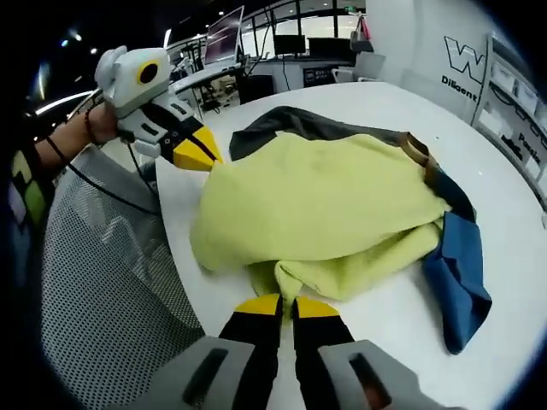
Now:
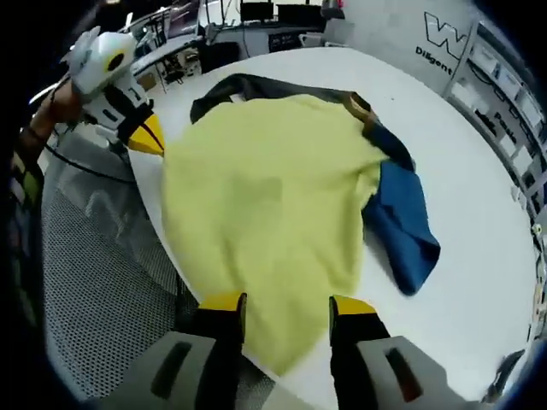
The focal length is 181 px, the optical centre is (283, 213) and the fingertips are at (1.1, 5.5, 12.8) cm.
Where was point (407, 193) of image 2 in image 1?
[468, 246]
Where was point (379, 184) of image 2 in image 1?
[442, 235]
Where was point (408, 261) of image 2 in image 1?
[459, 317]
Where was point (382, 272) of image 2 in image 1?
[432, 328]
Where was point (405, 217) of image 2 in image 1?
[464, 271]
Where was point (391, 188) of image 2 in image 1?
[454, 240]
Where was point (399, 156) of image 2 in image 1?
[462, 207]
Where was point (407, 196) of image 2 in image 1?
[468, 249]
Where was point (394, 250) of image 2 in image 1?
[449, 305]
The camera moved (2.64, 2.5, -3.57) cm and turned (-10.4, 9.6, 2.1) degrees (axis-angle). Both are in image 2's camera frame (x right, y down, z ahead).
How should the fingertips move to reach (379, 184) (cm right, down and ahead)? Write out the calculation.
Same point in image 1: (442, 235)
Lens distortion: too large to triangulate
Estimated depth ≈ 18.9 cm
Right of the camera ≈ 11.2 cm
Down from the camera ≈ -3.5 cm
From the fingertips = (right, down, depth) - fingertips = (11.2, -3.5, 18.9) - (1.1, 5.5, 12.8) = (10.1, -9.0, 6.1) cm
Between the fingers? no
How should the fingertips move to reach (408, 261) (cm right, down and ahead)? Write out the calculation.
Same point in image 1: (459, 317)
Lens distortion: too large to triangulate
Estimated depth ≈ 16.2 cm
Right of the camera ≈ 13.8 cm
Down from the camera ≈ 5.4 cm
From the fingertips = (right, down, depth) - fingertips = (13.8, 5.4, 16.2) - (1.1, 5.5, 12.8) = (12.7, -0.1, 3.4) cm
Between the fingers? no
